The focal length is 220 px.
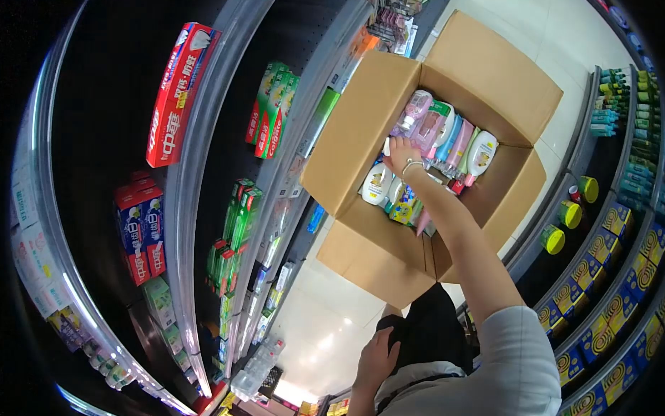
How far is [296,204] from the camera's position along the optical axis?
886 mm

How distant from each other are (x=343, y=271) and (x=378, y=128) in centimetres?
37.1

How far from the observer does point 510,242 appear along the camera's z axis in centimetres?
99.8

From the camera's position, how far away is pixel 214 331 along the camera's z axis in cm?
89.7

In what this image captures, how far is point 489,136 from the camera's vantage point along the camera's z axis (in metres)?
0.481

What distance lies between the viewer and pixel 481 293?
203mm

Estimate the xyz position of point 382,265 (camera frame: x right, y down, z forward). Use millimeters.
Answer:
(120, 138, 507)

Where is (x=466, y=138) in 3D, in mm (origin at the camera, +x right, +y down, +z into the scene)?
(384, -205, 527)

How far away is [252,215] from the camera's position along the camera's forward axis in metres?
0.574

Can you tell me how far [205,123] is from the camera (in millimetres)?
253

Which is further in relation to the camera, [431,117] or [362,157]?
[431,117]

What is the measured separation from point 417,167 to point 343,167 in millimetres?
172

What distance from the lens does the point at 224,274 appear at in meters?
0.610

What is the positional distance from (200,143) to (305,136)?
17.38 inches

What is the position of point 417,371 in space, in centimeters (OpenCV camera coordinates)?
(18.4, 36.8, 36.5)

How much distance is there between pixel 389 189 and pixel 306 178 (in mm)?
267

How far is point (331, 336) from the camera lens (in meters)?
5.137

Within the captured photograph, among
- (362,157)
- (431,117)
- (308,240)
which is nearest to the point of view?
(362,157)

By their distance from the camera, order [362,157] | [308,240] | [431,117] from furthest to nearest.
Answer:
[308,240] > [431,117] > [362,157]

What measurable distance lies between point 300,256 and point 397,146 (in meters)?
1.033

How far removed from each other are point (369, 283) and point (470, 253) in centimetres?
34.5
